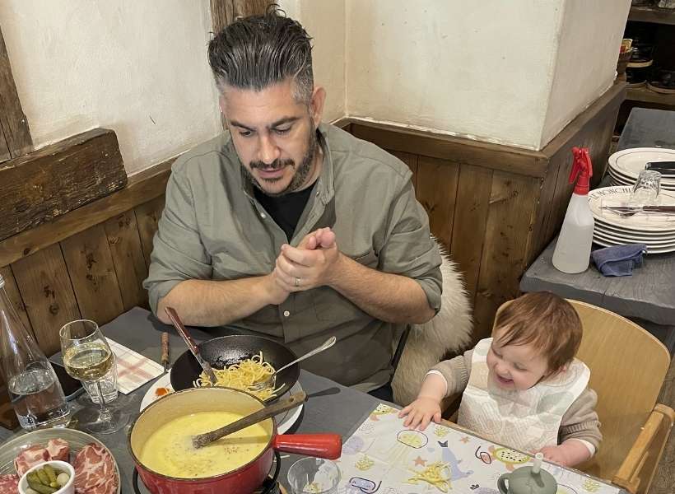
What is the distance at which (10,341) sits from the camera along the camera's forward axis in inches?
47.7

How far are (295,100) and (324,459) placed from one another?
78 centimetres

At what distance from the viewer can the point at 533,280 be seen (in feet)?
6.48

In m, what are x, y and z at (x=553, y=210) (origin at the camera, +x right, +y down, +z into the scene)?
(0.80, -0.13, 2.24)

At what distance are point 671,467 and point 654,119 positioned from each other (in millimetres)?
1594

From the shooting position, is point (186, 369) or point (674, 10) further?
point (674, 10)

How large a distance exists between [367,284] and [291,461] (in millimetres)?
510

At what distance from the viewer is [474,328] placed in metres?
2.38

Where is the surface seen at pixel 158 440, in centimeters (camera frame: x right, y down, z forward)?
(-28, 30, 95)

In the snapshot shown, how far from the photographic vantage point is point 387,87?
218 centimetres

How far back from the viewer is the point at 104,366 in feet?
3.92

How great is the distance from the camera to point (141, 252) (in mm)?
1730

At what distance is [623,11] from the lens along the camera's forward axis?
7.77 ft

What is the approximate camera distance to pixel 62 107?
1440mm

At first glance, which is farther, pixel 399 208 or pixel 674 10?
pixel 674 10

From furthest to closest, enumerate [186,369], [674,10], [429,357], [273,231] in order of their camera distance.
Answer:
[674,10] → [429,357] → [273,231] → [186,369]

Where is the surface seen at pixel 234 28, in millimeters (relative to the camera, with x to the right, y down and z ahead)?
(-235, -498, 1385)

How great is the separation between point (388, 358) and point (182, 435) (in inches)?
34.4

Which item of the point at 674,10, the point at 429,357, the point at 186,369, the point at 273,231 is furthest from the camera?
the point at 674,10

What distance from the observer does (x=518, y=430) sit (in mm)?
1456

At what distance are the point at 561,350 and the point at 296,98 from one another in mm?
819

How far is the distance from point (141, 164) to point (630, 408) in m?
1.42

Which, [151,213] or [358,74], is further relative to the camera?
[358,74]
